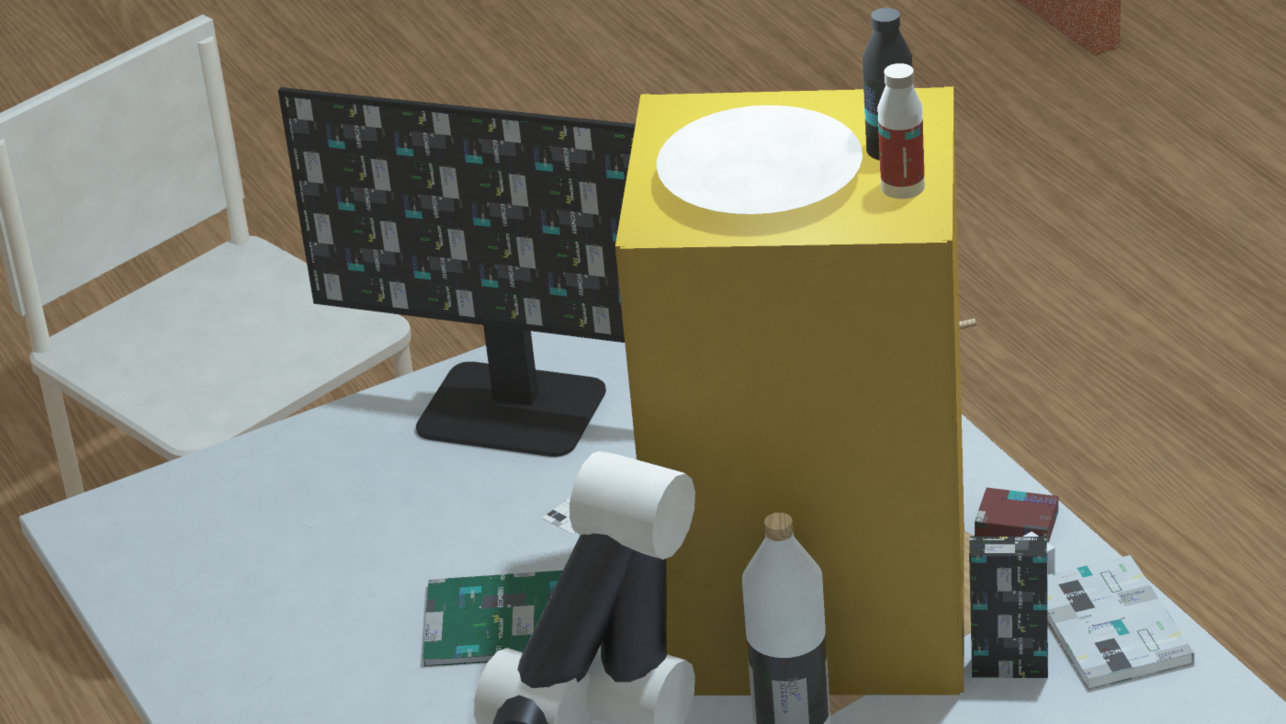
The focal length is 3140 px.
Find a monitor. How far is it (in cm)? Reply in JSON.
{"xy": [468, 244], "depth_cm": 397.8}
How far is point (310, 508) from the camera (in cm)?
398.4
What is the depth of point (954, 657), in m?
3.566
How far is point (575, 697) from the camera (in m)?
3.406
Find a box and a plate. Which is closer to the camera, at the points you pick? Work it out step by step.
Box: at (1016, 514), depth ≈ 382.2 cm
Plate: at (759, 159), depth ≈ 339.7 cm
Depths: 339.7 < 382.2
Closer: plate
